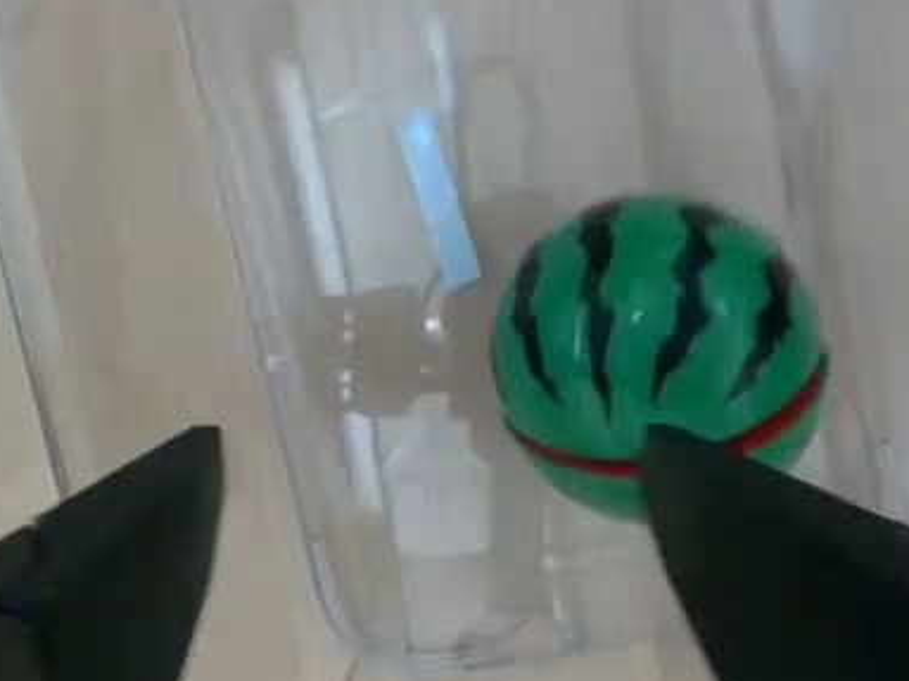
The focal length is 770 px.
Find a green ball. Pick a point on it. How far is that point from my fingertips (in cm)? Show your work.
Where the fingertips would meet: at (440, 467), depth ≈ 11.0 cm
Green ball: at (656, 328), depth ≈ 13.1 cm
Forward = object depth − fingertip depth = 13.1 − 11.0 = 2.1 cm
Right of the fingertips ≈ 3.9 cm
Down from the fingertips ≈ -2.0 cm
Straight-line distance = √(forward² + right² + down²) = √(2.1² + 3.9² + (-2.0)²) = 4.9 cm
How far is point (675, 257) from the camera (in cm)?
13.4
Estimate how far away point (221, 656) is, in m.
0.215
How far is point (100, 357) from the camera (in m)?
0.212
